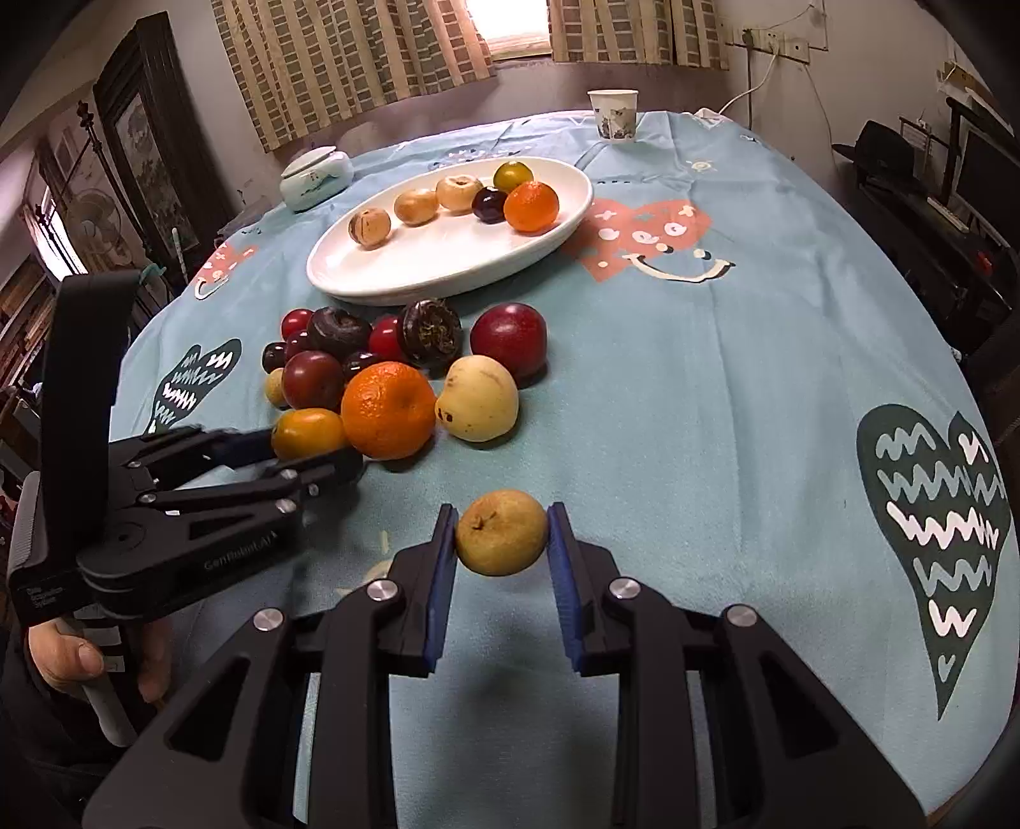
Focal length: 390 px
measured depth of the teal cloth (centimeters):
16.7
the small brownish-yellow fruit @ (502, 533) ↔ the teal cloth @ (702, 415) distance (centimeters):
11.7
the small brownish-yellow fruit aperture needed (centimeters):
2.6
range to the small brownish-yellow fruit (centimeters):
10.4
